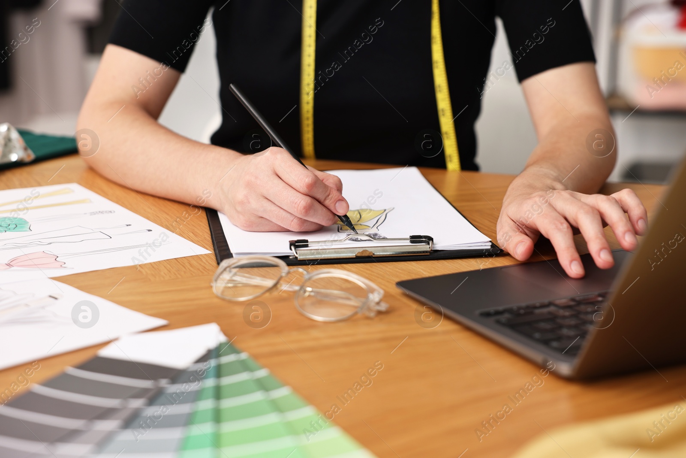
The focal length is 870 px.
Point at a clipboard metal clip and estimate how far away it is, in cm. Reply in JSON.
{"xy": [361, 251], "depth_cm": 68.5}
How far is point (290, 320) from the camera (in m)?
0.583
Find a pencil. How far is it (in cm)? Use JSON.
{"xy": [276, 138], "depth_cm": 78.5}
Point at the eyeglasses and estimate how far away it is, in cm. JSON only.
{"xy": [309, 293], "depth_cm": 60.6}
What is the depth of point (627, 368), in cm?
52.1
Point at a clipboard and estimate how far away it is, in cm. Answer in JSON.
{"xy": [351, 253], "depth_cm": 68.3}
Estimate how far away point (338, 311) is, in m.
0.590
